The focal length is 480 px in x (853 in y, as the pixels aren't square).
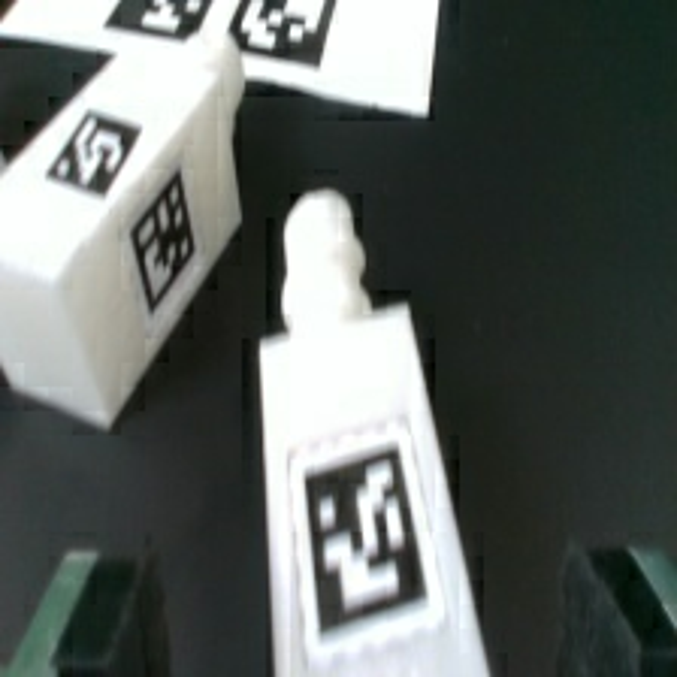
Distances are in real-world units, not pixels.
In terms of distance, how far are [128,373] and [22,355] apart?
0.030 metres

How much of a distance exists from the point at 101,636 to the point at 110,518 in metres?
0.071

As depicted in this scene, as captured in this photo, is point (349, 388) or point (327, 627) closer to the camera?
point (327, 627)

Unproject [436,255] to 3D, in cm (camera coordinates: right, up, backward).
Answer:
(3.3, 1.5, -16.7)

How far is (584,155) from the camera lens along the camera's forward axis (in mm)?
187

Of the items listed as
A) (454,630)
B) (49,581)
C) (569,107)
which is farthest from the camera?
(569,107)

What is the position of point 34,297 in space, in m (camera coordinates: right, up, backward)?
(-0.081, 0.005, -0.125)

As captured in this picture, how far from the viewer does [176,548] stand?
12.5 cm

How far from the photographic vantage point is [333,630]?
0.082 metres

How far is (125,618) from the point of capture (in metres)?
0.067

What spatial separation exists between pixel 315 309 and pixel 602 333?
0.310 feet

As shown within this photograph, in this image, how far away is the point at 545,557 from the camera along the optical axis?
12.3 centimetres

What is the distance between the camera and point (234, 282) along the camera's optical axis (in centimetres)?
16.4

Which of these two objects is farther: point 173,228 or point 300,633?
point 173,228

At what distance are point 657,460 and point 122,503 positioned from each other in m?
0.148

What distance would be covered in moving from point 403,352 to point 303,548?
3.4cm

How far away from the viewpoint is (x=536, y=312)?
6.13 inches

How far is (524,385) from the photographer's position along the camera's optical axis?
144mm

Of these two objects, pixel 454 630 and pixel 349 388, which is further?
pixel 349 388

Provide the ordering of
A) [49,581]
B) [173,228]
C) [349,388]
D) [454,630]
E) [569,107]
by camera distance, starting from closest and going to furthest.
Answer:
[454,630] < [349,388] < [49,581] < [173,228] < [569,107]

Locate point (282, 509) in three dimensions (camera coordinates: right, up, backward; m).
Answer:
(-0.012, -0.019, -0.092)

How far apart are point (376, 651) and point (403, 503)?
0.056 feet

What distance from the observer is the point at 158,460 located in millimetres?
136
